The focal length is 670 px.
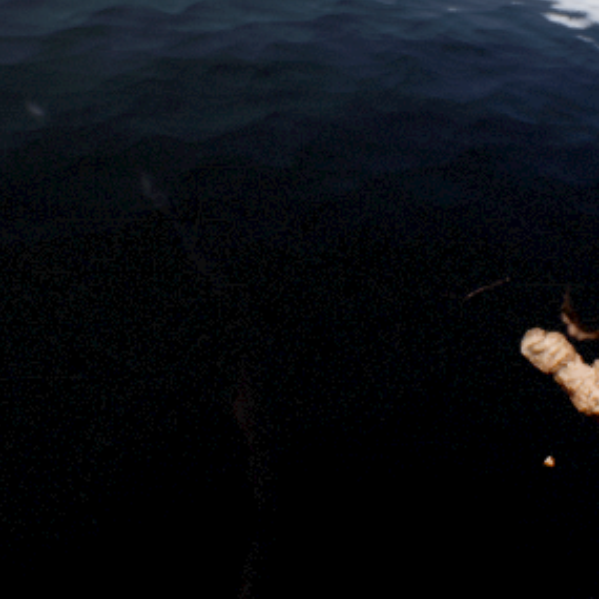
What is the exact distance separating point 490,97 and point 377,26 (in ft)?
41.2

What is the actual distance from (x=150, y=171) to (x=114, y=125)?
4726 mm

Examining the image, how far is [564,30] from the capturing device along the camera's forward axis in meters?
58.8

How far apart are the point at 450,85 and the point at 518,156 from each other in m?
9.21

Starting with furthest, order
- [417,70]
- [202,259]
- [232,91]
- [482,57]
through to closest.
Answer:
[482,57], [417,70], [232,91], [202,259]

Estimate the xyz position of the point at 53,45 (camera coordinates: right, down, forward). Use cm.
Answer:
(-1620, -1673, 4373)

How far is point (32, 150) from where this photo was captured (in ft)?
119

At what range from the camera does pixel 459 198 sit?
38.4m

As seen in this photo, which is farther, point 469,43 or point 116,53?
point 469,43

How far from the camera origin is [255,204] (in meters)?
35.6

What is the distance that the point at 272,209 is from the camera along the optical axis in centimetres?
3551

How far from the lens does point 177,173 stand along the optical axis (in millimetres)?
36470

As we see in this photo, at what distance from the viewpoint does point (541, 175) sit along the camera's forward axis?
135 ft

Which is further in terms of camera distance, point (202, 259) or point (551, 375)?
point (202, 259)

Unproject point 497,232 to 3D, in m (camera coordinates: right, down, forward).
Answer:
(11.03, -3.71, 36.73)

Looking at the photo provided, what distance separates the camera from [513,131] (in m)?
44.5

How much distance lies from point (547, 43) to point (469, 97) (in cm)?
1602

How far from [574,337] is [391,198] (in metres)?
12.2

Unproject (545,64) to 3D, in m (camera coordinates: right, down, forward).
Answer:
(20.91, -19.79, 52.96)

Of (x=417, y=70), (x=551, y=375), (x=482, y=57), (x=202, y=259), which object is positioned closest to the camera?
(x=551, y=375)

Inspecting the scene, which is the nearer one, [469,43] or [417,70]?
[417,70]

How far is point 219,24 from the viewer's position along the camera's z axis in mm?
49201

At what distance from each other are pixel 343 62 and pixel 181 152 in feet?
55.6
